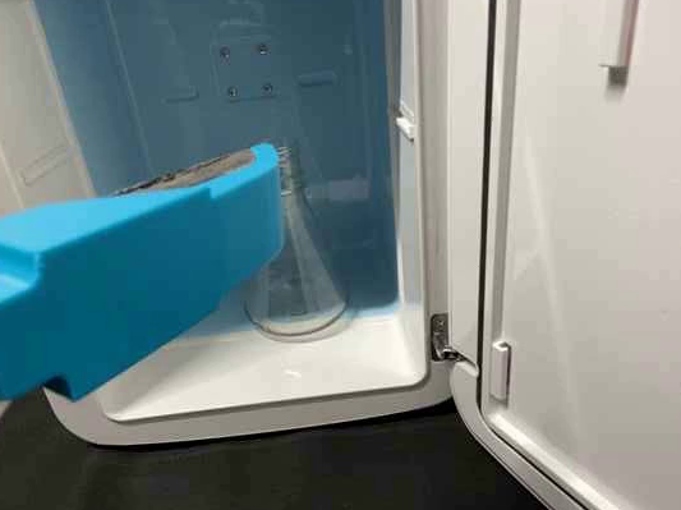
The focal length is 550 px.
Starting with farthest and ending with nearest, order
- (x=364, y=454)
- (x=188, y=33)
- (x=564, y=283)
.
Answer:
(x=188, y=33) > (x=364, y=454) > (x=564, y=283)

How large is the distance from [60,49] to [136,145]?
0.12 m

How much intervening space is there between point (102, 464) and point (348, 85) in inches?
13.69

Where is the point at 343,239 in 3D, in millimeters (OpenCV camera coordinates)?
(2, -15, 541)

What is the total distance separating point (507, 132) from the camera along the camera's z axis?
25.3 cm

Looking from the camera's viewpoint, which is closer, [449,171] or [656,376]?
[656,376]

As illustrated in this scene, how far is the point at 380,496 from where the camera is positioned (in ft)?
1.07

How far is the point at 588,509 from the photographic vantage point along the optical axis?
27.3 centimetres

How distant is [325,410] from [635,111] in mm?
257

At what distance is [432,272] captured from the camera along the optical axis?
330 millimetres

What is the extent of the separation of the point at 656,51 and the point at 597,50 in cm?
2.3

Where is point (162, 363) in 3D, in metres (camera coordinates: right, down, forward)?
(-0.132, 0.081, 0.410)

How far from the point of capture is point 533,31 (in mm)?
230

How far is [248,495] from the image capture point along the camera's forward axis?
336mm

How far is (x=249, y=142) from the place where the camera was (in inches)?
19.28

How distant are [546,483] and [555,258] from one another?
128 mm

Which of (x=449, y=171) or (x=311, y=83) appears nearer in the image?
(x=449, y=171)

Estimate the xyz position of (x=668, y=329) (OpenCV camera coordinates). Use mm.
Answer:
(123, 28, 213)

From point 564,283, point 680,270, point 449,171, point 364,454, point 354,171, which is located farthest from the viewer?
point 354,171

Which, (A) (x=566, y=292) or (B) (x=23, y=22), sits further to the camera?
(B) (x=23, y=22)

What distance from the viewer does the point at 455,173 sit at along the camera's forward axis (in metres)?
0.29

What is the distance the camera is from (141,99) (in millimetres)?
461

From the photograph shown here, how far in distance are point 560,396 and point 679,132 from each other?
139 mm
